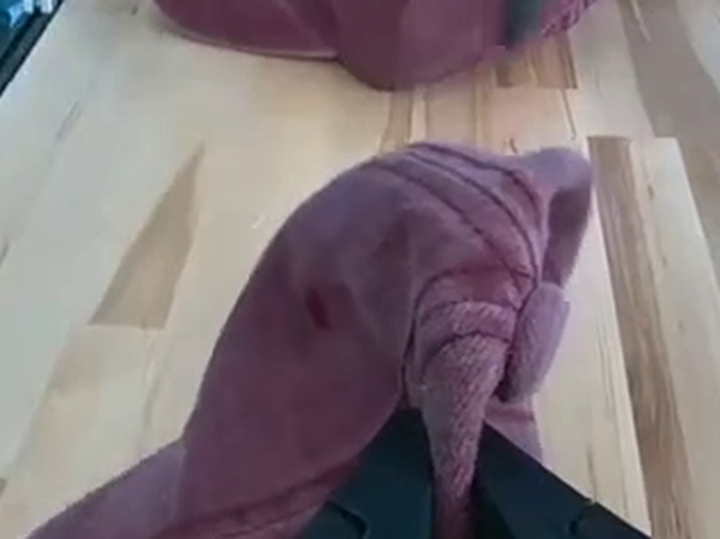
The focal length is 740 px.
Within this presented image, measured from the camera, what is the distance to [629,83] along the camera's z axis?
402 mm

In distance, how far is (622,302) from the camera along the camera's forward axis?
300 millimetres

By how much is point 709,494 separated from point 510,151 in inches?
7.39

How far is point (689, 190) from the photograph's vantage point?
0.344 m

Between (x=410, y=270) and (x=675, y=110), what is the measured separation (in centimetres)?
31.9

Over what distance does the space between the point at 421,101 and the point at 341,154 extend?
0.059 meters

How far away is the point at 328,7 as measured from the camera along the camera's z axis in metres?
0.404

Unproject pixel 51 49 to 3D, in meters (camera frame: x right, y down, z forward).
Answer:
(-0.182, -0.130, 0.447)

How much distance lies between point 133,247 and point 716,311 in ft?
0.817

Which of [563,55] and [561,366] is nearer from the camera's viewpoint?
[561,366]

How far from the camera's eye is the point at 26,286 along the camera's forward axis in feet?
1.049

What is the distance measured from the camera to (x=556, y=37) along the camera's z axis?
0.434m

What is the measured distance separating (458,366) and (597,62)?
1.186 feet

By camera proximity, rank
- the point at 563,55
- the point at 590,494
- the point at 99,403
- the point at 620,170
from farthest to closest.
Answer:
the point at 563,55 > the point at 620,170 > the point at 99,403 > the point at 590,494

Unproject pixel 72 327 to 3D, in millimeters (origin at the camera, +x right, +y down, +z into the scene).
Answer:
(-117, 24, 303)

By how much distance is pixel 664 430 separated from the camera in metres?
0.260

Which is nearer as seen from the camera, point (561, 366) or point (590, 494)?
point (590, 494)

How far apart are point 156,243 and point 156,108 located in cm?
10.2

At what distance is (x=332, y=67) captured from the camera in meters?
0.424

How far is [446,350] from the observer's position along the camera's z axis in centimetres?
10.3

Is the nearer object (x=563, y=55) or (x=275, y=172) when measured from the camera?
(x=275, y=172)

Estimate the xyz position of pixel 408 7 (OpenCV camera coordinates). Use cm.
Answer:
(2.4, -13.1, 38.0)

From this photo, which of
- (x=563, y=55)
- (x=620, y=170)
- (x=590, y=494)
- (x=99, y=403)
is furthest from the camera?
(x=563, y=55)
